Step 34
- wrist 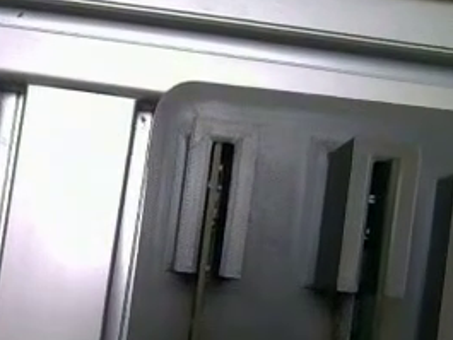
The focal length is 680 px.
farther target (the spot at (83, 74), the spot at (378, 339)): The spot at (83, 74)
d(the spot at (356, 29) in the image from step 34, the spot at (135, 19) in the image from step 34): 5.9 cm
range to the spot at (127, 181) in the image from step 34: 18.0 cm
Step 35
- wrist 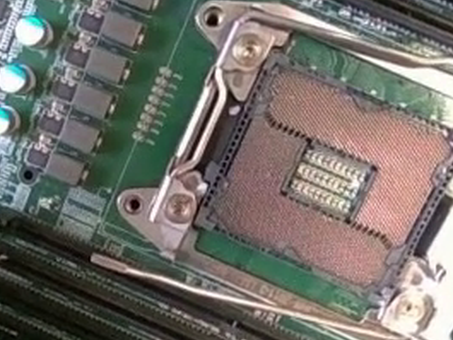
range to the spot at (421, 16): 19.1 cm
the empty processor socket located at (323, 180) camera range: 19.5 cm
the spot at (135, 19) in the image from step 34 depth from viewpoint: 18.8 cm
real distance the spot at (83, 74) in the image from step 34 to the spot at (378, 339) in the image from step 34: 10.0 cm
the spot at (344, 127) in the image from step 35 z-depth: 19.3 cm
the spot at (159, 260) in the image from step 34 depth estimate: 17.1 cm
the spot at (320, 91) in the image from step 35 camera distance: 19.3 cm
